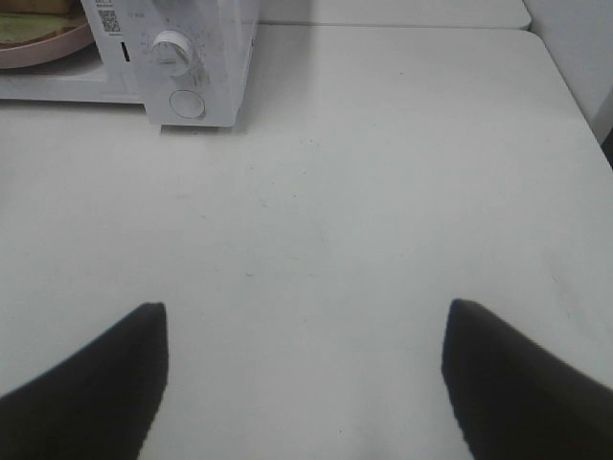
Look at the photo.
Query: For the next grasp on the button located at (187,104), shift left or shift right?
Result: left
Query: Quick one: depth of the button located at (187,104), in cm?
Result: 50
